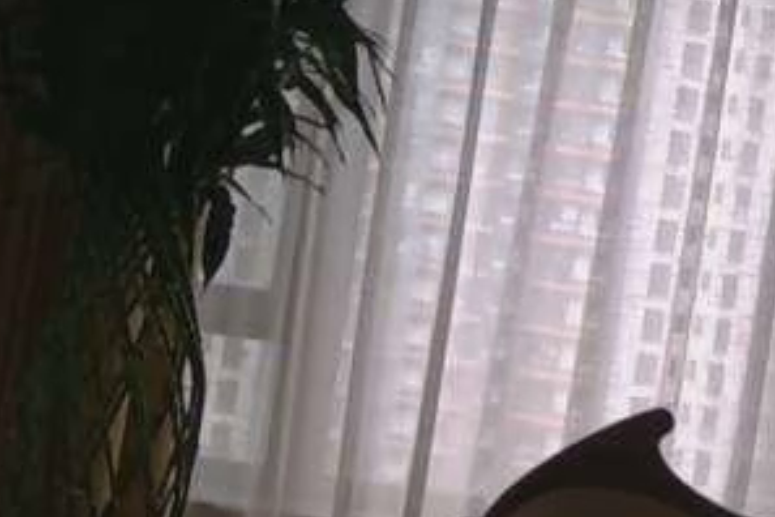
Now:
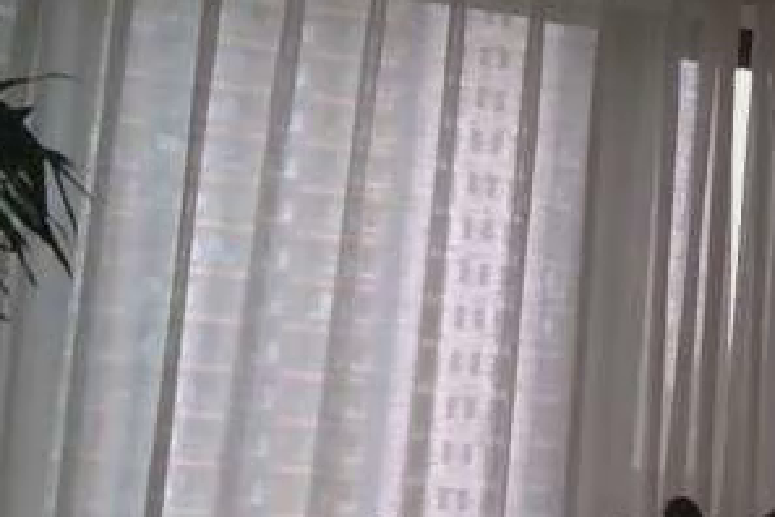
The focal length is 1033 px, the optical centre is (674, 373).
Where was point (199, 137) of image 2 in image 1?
[489, 29]
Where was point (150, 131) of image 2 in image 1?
[444, 24]
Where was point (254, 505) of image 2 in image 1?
[522, 388]
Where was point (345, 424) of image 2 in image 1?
[610, 316]
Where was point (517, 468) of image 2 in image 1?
[774, 373]
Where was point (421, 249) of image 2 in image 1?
[692, 146]
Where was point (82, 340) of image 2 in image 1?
[378, 222]
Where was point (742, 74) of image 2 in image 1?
out of view
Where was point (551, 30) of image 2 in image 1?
out of view
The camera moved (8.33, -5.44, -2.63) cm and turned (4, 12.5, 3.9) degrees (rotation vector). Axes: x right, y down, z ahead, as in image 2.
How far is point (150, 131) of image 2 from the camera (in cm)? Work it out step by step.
In image 1: (444, 24)
Lens distortion: small
With the camera's turn undone = (444, 24) rotated by (-4, -12.5, -3.9) degrees = (176, 104)
Parallax in y = 104 - 131 = -27 px
Pixels from centre = 104 - 373 = -269 px
Depth = (focal length * move down - pixels from centre * move ahead) / parallax = (1033 * (-5.44) - (-269) * (-2.63)) / (-27) = (-5619.52 - 707.47) / (-27) = -6326.99 / (-27) = 234.3 cm
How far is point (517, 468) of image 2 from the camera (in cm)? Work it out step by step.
In image 1: (774, 373)
Lens distortion: small
With the camera's turn undone = (774, 373) rotated by (-4, -12.5, -3.9) degrees = (550, 446)
Parallax in x = 550 - 517 = 33 px
Pixels from centre = 550 - 674 = -124 px
Depth = (focal length * move right - pixels from centre * move ahead) / parallax = (1033 * 8.33 - (-124) * (-2.63)) / 33 = (8604.89 - 326.12) / 33 = 8278.77 / 33 = 250.9 cm
